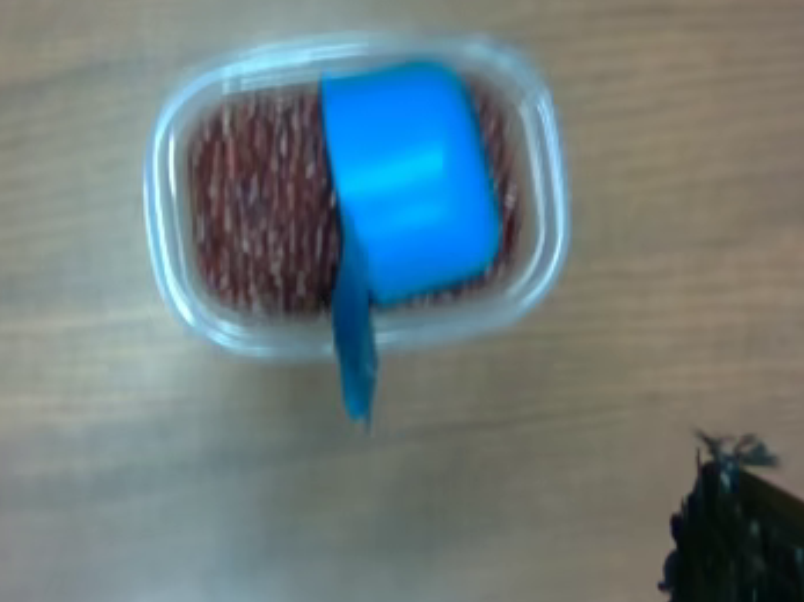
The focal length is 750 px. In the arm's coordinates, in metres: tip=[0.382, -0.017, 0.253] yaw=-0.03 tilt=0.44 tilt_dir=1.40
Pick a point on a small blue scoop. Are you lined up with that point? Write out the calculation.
Small blue scoop: pixel (411, 177)
Where the gripper would land: (292, 307)
Gap right in the image ≈ 0.038 m
Gap up in the image ≈ 0.050 m
Image right, in the arm's axes = (cos(yaw), sin(yaw)) = (cos(-0.03), sin(-0.03)) = (1.000, -0.030)
Image up, in the arm's axes = (-sin(yaw), cos(yaw)) = (0.030, 1.000)
Move = gap right × image right + gap up × image up = 0.038 × (1.000, -0.030) + 0.050 × (0.030, 1.000) = (0.040, 0.049) m
New position = tip + move = (0.382, -0.017) + (0.040, 0.049) = (0.422, 0.032) m
Length of the move = √(0.040² + 0.049²) = 0.063 m
Lined up (within 0.02 m)? 0.063 ≥ 0.02, so no
